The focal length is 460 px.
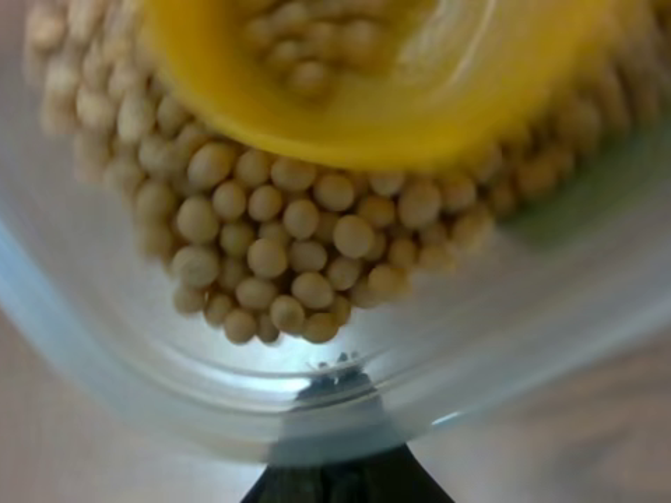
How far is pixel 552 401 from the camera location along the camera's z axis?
0.552 ft

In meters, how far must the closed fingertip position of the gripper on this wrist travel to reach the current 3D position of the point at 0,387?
0.132

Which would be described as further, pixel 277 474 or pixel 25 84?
pixel 25 84

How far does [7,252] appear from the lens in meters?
0.142

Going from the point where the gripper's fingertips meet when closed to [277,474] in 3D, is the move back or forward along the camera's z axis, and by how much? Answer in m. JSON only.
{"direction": "back", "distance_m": 0.033}

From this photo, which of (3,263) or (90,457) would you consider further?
(90,457)

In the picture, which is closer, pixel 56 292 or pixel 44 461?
pixel 56 292

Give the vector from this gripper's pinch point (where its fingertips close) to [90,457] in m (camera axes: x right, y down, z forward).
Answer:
(-0.089, 0.044, 0.073)

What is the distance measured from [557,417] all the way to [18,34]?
0.214 m

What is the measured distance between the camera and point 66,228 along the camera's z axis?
0.141 m

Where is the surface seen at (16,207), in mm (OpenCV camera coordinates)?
(-101, -14, 138)

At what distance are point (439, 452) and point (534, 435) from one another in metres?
0.036

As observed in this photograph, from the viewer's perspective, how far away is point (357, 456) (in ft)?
0.216

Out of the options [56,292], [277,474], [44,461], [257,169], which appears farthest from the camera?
[44,461]

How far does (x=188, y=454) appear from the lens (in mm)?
169

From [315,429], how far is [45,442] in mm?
146

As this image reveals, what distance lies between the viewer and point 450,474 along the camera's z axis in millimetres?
177

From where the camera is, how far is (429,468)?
17.6 centimetres

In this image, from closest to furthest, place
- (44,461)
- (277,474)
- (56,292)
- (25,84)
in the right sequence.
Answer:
(277,474) → (25,84) → (56,292) → (44,461)

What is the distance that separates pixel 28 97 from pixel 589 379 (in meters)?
0.205

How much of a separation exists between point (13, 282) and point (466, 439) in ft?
0.554

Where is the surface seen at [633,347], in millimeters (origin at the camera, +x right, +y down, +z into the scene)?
(105, 34, 162)

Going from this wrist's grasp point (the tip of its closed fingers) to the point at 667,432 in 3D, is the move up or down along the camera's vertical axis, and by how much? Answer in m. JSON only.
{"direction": "down", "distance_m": 0.034}

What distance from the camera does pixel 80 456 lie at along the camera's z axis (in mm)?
167

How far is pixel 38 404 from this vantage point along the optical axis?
0.523 feet

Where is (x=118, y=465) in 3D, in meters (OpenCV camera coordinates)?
(-0.083, 0.082, 0.170)

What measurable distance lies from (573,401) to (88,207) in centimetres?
18.1
